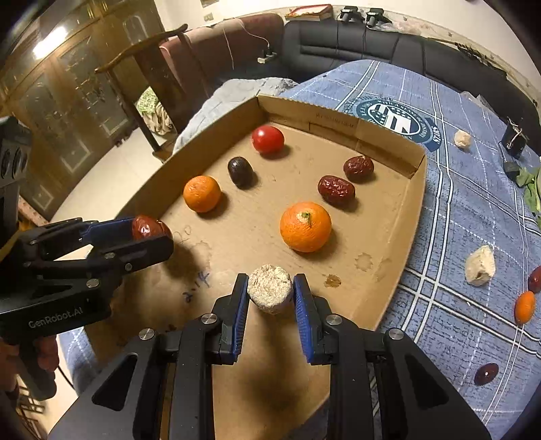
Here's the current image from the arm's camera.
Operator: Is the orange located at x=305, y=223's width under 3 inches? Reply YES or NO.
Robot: YES
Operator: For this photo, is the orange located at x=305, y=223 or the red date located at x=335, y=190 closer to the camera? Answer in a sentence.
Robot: Between the orange located at x=305, y=223 and the red date located at x=335, y=190, the one closer to the camera is the orange.
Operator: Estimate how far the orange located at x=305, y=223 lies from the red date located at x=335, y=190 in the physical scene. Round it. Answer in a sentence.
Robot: Going straight from the red date located at x=335, y=190 to the orange located at x=305, y=223 covers 2 inches.
